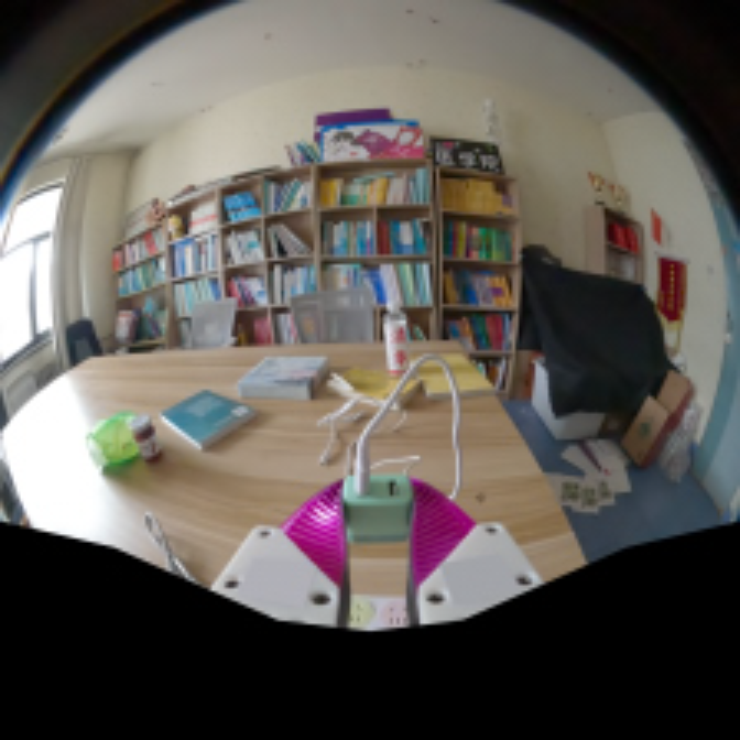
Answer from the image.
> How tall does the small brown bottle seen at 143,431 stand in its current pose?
92 millimetres
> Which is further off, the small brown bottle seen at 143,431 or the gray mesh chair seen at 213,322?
the gray mesh chair
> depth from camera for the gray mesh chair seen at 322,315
1561 millimetres
